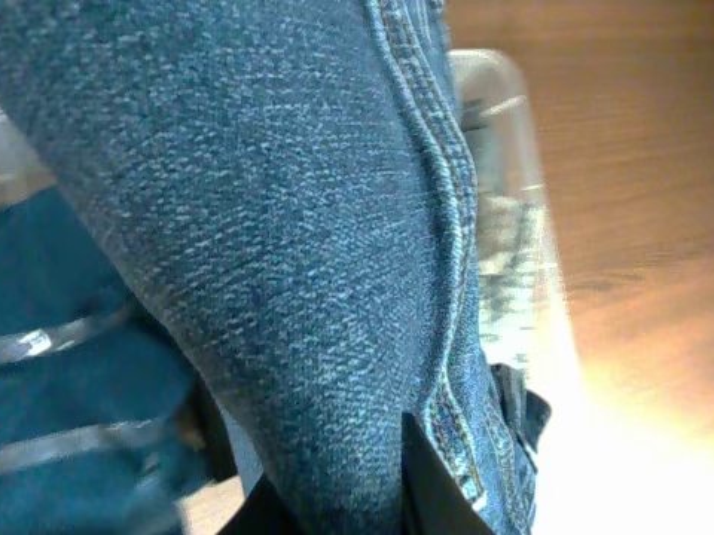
Operator: I'd like the distance from the camera to the spot at pixel column 670, row 436.
Robot: 21.3 in
Operator: Estimate how far from the lens the spot at pixel column 601, row 354 is.
Robot: 19.9 in
Operator: Camera-wise, the spot at pixel column 634, row 485 or the spot at pixel column 110, row 452, which is closer?
Robot: the spot at pixel column 110, row 452
Operator: Checking: how far is the spot at pixel column 674, row 217 from the spot at pixel column 519, row 101?
Robot: 15.2 in
Operator: Range to the spot at pixel column 519, row 101?
Robot: 12.1 in
